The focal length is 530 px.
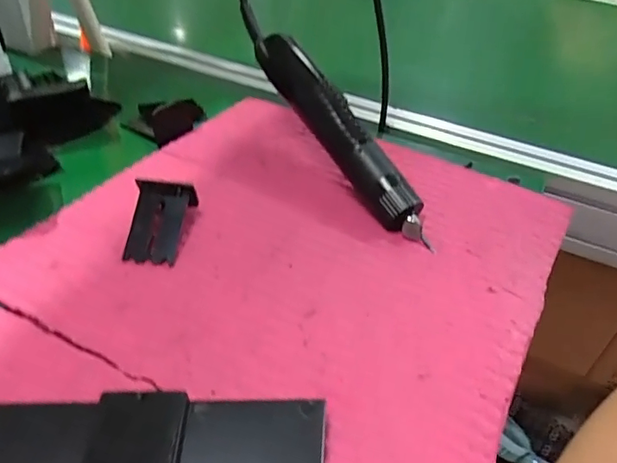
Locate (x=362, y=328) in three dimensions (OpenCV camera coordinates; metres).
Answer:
(0.032, 0.058, 0.317)

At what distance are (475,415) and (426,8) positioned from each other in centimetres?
93.6

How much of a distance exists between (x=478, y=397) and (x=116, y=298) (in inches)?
8.53

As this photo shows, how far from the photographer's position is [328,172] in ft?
1.450

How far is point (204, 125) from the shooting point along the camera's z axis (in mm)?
488

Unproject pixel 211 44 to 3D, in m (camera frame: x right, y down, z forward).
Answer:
(-0.247, -0.481, 1.395)

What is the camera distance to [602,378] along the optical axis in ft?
2.916

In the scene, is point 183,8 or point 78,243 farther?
point 183,8

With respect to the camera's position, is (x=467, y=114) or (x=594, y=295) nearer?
(x=594, y=295)

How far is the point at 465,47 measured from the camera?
111.2cm

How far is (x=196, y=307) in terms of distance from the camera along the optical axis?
1.057ft

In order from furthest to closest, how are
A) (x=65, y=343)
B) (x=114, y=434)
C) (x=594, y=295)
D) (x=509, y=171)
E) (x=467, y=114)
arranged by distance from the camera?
1. (x=467, y=114)
2. (x=594, y=295)
3. (x=509, y=171)
4. (x=65, y=343)
5. (x=114, y=434)

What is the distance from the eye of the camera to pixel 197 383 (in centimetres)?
28.6

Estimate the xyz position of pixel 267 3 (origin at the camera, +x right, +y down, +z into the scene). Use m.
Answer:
(-0.107, -0.597, 1.408)

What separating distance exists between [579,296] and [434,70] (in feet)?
2.042

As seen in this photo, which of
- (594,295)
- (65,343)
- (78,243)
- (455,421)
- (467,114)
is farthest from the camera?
(467,114)

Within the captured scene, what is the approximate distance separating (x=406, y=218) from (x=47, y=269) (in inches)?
9.38

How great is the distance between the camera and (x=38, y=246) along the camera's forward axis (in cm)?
36.0

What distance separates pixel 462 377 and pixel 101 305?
21.3 cm

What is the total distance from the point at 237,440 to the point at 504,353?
163mm

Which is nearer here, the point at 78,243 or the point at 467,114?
the point at 78,243

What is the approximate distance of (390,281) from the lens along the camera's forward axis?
0.350 metres

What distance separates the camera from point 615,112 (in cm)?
112.8
